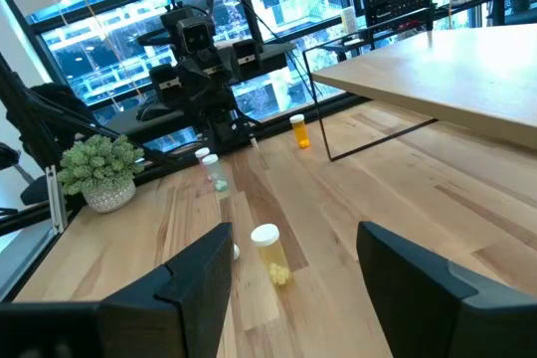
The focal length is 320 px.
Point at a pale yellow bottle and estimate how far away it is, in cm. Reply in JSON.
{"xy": [265, 235], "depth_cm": 30.4}
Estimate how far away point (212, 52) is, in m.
0.56
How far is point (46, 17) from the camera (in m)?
3.14
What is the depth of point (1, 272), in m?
0.56
